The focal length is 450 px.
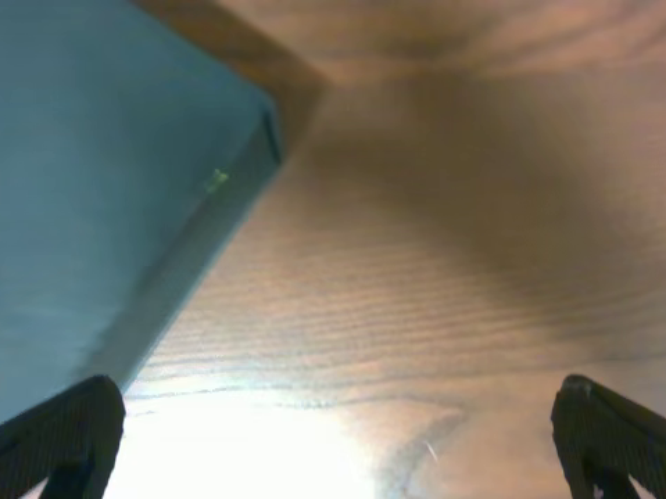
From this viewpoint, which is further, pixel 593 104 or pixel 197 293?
pixel 593 104

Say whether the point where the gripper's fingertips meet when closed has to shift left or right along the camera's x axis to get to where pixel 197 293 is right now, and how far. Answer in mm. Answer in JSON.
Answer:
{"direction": "left", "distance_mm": 70}

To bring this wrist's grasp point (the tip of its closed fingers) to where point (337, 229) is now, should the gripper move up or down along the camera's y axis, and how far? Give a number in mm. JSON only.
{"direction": "up", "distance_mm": 45}

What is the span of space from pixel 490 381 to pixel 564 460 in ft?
0.508

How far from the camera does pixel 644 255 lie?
24.8cm

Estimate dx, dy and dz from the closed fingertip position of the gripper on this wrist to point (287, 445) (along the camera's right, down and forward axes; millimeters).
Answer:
(-23, 66, 134)

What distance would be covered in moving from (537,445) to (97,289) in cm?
24.3

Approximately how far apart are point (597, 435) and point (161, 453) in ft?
0.690

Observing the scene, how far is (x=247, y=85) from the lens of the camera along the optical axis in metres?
0.242

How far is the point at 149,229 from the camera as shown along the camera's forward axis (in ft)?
0.767

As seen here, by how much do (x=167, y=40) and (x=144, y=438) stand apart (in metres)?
0.209

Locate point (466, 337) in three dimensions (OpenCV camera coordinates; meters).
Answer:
(0.071, 0.047, 0.239)

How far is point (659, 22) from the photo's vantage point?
0.259 m

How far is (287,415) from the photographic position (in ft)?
0.756

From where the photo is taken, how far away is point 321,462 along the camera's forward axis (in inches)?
9.04

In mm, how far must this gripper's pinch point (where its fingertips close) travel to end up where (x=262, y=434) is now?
151

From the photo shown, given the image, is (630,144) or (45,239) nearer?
(45,239)

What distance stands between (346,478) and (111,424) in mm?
167

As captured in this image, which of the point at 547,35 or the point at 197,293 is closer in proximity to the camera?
the point at 197,293

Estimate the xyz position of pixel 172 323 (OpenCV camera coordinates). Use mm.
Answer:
(-82, 38, 231)

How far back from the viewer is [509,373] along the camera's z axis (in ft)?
0.783

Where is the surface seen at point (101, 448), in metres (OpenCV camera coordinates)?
(-0.047, 0.040, 0.090)

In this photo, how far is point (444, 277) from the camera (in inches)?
9.48

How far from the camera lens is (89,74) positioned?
240 millimetres

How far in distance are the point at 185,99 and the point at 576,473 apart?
0.770 ft
